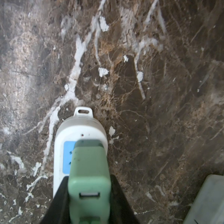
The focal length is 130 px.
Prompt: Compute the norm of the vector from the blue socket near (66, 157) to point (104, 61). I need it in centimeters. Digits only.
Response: 9.4

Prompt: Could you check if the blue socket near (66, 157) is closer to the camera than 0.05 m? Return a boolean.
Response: false

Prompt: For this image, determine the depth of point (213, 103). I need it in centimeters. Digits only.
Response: 16.8

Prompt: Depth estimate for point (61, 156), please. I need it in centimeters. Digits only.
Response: 11.0

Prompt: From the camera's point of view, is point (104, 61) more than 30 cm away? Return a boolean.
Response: false

